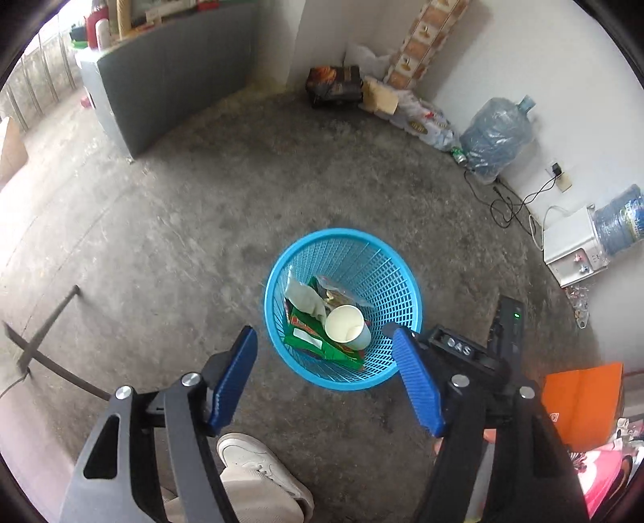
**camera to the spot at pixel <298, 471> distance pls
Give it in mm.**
approximately 423 mm

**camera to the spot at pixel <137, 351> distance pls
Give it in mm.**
approximately 429 mm

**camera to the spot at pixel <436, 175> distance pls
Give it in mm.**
approximately 827 mm

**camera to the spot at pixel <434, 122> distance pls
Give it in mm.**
approximately 809 mm

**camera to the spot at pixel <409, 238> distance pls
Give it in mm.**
approximately 689 mm

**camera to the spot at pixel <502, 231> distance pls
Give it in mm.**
approximately 840 mm

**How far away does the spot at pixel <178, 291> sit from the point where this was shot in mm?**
approximately 500 mm

